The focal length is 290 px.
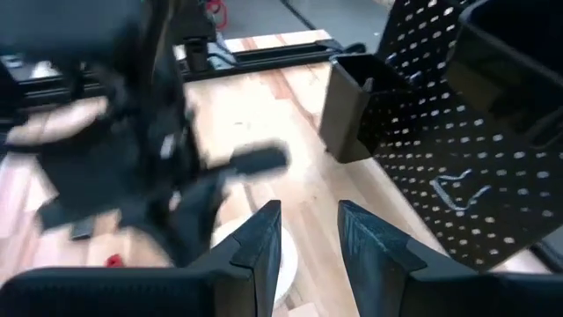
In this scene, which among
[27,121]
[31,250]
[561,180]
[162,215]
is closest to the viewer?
[162,215]

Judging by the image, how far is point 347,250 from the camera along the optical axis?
0.092 meters

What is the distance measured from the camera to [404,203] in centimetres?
45.4

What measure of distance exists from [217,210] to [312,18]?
310.7 cm

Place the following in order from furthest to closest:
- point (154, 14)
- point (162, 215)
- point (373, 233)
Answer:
point (162, 215) → point (154, 14) → point (373, 233)

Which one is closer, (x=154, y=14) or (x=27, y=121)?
(x=154, y=14)

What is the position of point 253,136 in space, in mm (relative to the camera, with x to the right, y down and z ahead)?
(-54, -45, 541)

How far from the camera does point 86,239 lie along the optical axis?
38.1cm

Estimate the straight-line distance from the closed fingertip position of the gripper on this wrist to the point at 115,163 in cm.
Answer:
10.0

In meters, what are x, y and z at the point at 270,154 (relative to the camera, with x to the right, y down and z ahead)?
(-0.008, -0.003, 0.182)

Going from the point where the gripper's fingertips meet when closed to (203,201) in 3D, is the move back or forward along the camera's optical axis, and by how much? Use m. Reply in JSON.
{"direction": "forward", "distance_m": 0.084}

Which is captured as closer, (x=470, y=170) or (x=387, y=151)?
(x=470, y=170)

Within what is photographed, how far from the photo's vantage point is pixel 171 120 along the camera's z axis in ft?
0.584

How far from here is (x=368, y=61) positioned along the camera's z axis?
0.407 meters

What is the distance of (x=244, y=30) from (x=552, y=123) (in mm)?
2748

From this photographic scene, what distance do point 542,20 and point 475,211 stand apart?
20.1 cm

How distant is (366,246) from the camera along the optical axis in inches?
3.00

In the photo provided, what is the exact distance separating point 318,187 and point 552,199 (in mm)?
282

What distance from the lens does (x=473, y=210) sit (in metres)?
0.325

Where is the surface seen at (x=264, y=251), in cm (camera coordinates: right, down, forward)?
(-0.4, 2.1, 6.5)

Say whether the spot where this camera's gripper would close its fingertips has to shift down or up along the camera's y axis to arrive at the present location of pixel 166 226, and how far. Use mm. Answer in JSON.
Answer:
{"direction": "down", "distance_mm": 27}

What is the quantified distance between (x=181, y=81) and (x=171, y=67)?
0.074ft

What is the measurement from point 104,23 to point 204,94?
1.696ft

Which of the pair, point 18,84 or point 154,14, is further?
point 18,84

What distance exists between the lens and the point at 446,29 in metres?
0.313

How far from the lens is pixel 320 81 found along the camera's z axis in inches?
26.93

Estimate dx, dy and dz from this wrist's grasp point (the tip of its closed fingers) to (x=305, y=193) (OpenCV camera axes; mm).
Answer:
(27, 35, 347)
